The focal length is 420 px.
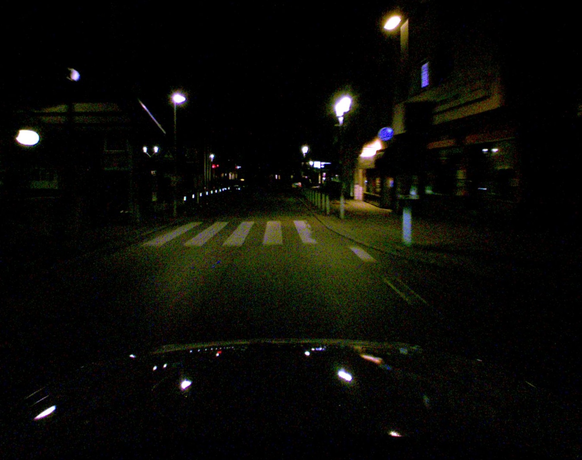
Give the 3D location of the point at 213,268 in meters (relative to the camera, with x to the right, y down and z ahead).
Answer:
(-1.38, 0.67, 7.57)

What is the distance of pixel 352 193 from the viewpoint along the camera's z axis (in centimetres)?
3536

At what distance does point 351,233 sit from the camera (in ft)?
38.4

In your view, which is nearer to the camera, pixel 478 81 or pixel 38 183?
pixel 478 81

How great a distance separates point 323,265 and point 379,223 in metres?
6.99

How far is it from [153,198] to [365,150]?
14.3 m

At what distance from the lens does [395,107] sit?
58.6ft

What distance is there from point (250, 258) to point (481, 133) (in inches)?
361

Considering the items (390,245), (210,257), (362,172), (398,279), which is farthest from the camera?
(362,172)

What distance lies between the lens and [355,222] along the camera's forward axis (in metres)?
14.8

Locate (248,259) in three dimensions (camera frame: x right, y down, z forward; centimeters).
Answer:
(-85, 58, 840)

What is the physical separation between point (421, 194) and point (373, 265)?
459 inches

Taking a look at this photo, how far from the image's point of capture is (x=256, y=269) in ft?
24.3

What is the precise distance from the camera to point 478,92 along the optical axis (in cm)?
1117

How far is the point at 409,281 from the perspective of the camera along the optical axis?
6390 millimetres

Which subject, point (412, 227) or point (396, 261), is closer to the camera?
point (396, 261)

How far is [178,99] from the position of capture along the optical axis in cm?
1719

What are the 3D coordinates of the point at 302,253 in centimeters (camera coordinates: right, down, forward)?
(22, 48, 888)

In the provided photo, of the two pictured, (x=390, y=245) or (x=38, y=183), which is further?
(x=38, y=183)

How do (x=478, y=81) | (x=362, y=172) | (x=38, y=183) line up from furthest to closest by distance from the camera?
(x=38, y=183) > (x=362, y=172) > (x=478, y=81)

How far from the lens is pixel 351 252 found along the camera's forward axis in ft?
29.8

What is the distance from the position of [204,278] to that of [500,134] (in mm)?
10056

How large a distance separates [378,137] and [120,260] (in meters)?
17.1
